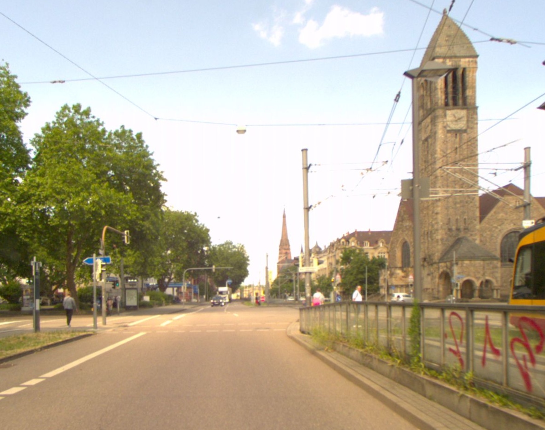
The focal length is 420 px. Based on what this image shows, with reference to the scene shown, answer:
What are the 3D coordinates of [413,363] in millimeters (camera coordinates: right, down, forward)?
(1882, 2040, 5778)

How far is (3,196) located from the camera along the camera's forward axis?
3076 cm

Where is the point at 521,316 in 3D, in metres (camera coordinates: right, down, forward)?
(7.26, 3.12, 13.23)

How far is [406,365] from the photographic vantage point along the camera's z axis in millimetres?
6186

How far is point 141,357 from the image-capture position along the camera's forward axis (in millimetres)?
10598

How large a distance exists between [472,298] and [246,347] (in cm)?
6289

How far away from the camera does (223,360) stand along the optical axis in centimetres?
1000

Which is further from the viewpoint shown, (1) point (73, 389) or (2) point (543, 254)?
(2) point (543, 254)

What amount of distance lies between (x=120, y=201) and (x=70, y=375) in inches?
1013

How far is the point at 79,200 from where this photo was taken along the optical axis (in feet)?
97.4

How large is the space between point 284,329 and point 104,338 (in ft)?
24.9

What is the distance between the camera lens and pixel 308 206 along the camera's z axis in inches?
765

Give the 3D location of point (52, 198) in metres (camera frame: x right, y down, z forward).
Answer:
(-16.55, -1.27, 30.30)

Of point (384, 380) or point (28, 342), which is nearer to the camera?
point (384, 380)

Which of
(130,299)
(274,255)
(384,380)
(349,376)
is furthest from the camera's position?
(274,255)

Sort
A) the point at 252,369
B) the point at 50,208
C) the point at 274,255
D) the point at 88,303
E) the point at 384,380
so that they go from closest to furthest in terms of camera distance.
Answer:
the point at 384,380, the point at 252,369, the point at 50,208, the point at 88,303, the point at 274,255

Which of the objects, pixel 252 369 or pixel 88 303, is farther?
pixel 88 303

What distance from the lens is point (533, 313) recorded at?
41.3 feet

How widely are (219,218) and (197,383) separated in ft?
125

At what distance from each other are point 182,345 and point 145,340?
87.6 inches

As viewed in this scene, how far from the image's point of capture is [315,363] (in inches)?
373

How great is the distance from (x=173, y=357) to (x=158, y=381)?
319cm

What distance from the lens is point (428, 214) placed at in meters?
79.4
